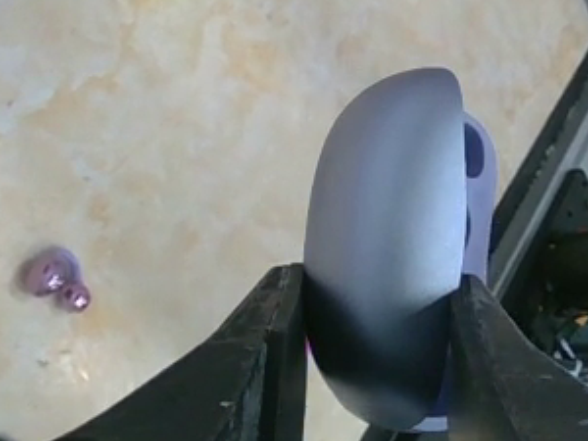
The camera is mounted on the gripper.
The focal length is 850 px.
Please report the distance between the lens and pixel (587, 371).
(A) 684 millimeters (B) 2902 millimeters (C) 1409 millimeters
A
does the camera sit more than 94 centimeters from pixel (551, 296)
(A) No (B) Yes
A
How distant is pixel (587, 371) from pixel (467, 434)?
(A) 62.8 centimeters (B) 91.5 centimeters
A
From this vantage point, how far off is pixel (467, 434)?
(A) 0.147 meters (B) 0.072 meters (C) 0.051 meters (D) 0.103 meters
D
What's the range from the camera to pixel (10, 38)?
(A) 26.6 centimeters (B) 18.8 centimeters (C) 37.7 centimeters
C
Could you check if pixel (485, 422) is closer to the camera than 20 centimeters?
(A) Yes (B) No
A
